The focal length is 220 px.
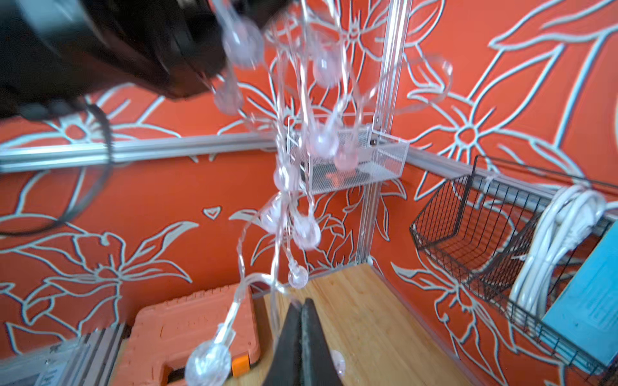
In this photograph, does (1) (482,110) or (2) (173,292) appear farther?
(2) (173,292)

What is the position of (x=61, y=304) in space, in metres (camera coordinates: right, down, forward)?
(-0.543, 0.245, 0.486)

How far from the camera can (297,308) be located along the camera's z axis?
0.285ft

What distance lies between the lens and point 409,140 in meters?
0.569

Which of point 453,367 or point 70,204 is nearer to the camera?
point 70,204

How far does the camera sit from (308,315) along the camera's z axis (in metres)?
0.082

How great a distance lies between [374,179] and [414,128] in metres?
0.175

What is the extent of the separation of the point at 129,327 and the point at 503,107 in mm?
944

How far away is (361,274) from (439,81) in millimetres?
552

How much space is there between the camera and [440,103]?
1.567 feet

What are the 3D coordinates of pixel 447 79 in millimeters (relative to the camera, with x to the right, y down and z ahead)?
(306, -213, 453)

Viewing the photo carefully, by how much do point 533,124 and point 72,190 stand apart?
82.9 centimetres

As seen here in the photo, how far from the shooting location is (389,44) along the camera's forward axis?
1.797ft

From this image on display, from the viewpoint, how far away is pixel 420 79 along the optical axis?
1.675 ft

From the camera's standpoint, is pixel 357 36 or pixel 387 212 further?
pixel 387 212

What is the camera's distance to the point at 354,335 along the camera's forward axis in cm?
54.0

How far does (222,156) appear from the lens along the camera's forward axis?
0.508 metres

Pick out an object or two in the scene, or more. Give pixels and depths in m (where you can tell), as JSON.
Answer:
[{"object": "orange tool case", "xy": [187, 330], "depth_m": 0.486}, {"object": "wire", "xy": [277, 252]}]
